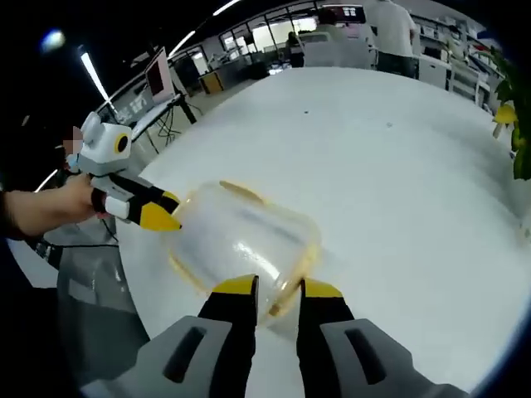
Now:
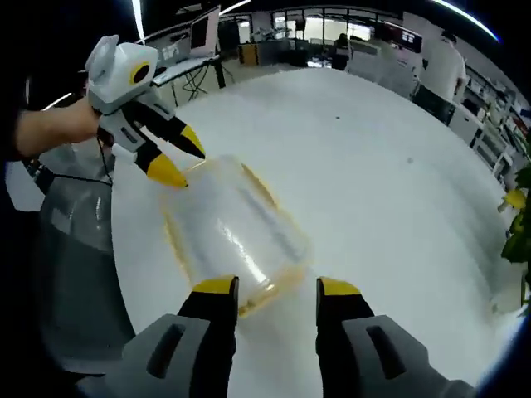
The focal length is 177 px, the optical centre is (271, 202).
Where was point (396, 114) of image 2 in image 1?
[363, 87]
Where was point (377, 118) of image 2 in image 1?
[346, 98]
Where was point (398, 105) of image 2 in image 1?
[363, 78]
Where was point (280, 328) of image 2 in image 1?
hidden
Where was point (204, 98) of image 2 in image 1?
[180, 138]
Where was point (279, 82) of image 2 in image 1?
[244, 99]
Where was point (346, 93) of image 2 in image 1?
[309, 86]
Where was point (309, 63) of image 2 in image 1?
[270, 71]
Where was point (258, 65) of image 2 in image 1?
[223, 90]
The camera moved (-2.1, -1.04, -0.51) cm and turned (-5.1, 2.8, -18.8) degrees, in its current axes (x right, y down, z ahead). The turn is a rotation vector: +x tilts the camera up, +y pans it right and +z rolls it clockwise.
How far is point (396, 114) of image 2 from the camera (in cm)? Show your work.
Match in image 1: (363, 87)
Lens distortion: too large to triangulate
Depth ≈ 43.7 cm
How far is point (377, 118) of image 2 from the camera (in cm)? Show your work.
Match in image 1: (346, 98)
Lens distortion: too large to triangulate
Depth ≈ 40.6 cm
